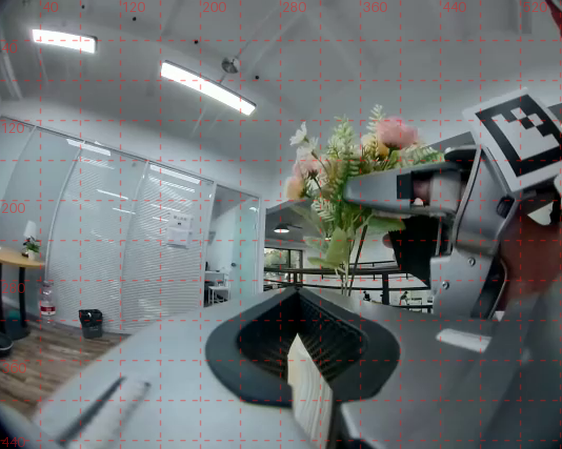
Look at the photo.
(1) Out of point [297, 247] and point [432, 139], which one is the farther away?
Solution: Point [297, 247] is further away.
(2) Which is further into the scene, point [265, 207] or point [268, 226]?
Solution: Point [268, 226].
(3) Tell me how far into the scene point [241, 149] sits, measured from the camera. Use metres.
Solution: Approximately 2.98m.
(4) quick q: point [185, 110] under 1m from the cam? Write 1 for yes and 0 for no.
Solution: 0
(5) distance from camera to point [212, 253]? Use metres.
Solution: Point [212, 253] sits about 4.63m away.
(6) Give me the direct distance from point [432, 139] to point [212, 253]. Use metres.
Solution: 5.39m or so.
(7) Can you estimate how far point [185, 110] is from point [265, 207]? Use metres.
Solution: Somewhere around 2.31m.
